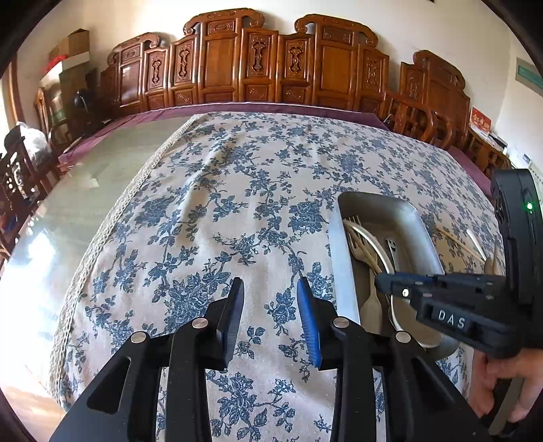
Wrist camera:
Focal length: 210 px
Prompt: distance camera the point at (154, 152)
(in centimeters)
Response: It's about 41.4 centimeters away.

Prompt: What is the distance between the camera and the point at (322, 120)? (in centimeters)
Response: 57.2 centimeters, roughly.

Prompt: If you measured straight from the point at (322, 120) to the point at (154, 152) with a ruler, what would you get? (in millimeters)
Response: About 490 millimeters apart.

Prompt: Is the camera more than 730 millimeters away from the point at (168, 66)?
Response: yes

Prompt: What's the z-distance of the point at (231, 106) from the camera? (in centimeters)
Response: That's 99.5 centimeters.

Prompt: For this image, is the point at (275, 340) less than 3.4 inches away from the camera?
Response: no

